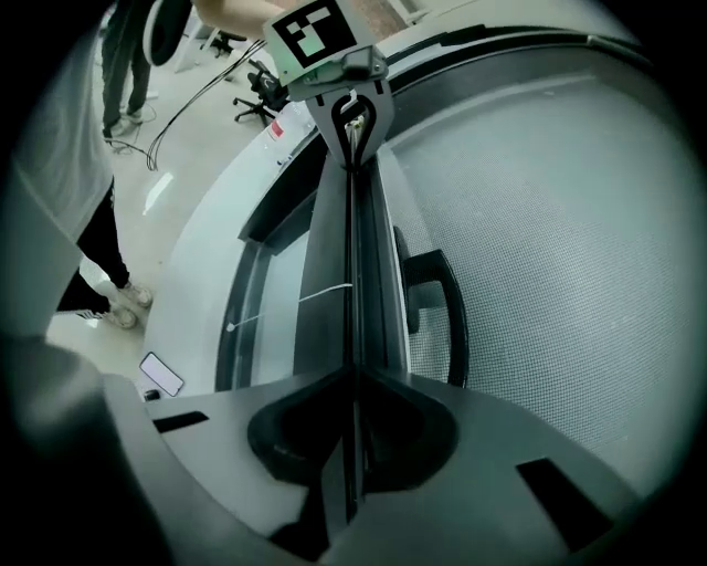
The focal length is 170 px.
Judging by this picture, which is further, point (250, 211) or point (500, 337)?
point (250, 211)

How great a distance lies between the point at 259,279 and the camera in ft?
2.23

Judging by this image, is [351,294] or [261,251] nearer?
[351,294]

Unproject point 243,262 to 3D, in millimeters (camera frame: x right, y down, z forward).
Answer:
(-506, -94, 656)

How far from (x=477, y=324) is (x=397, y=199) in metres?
0.21

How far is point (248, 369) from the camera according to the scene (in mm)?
544

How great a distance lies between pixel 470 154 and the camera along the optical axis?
18.5 centimetres

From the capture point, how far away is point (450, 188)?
7.61 inches

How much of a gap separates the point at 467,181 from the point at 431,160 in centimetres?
9.2

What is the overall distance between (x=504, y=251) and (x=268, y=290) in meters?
0.72

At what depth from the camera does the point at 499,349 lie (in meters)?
0.11

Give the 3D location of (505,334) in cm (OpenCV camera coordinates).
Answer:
(12.8, 4.4, 11.2)

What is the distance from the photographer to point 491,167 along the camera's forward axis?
6.27 inches

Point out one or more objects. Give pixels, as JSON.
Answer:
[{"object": "black handle", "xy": [457, 314]}]

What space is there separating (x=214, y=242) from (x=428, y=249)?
0.84 meters

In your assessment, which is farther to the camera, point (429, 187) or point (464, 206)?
point (429, 187)

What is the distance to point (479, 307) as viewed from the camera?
0.13 m

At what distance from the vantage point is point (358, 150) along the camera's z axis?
0.582 feet
